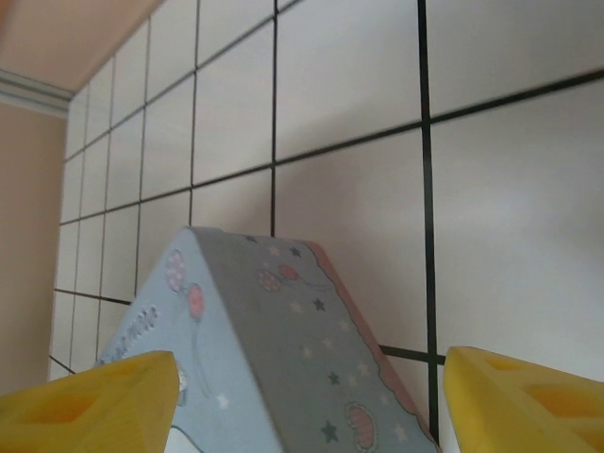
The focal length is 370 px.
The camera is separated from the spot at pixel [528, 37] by 137 millimetres.
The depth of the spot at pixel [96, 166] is 474 millimetres.
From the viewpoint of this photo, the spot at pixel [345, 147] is 193 millimetres away.
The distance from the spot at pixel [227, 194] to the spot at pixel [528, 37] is 191 millimetres.
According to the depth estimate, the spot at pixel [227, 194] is 263 millimetres from the camera.
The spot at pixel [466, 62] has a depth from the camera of 152 millimetres.
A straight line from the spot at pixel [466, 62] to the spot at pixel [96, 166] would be 461 millimetres long.
